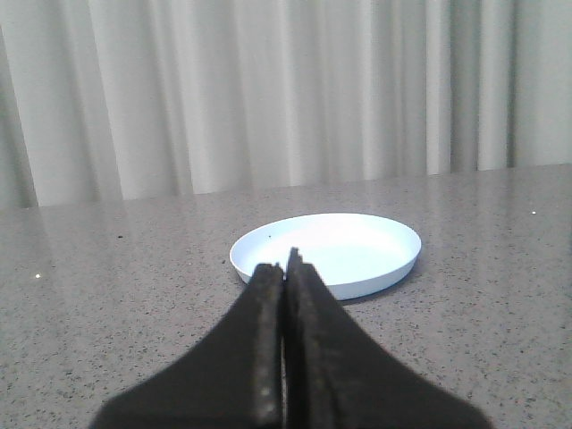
The vector from the surface at (x=498, y=55) to the surface at (x=16, y=199) has a length of 85.8 cm.
Relative to the camera, the surface at (x=139, y=267) sits at a depth of 46.9 cm.
Relative to the camera, the surface at (x=16, y=199) sits at a depth of 79.2 cm.
The surface at (x=523, y=371) has a depth from the camera of 25.8 cm.
As the crow flies, the surface at (x=139, y=267) to the surface at (x=523, y=371) is 36.3 cm.
Between the surface at (x=498, y=55) and the surface at (x=548, y=366), the more distant from the lens is the surface at (x=498, y=55).
